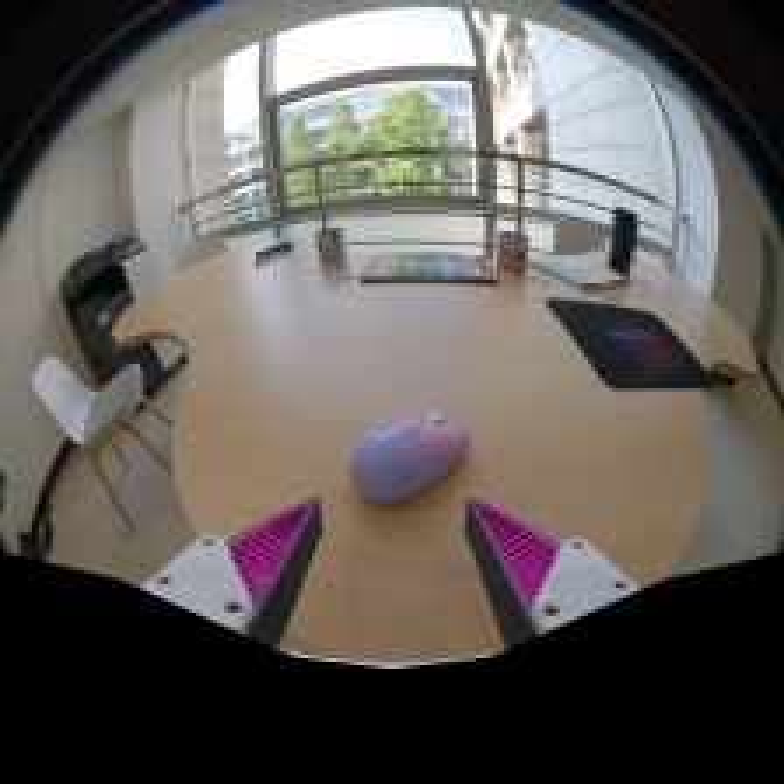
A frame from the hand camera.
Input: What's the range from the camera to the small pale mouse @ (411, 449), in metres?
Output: 0.22
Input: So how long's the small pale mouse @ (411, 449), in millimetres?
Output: 89
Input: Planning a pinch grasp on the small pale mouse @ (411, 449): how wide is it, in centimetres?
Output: 6
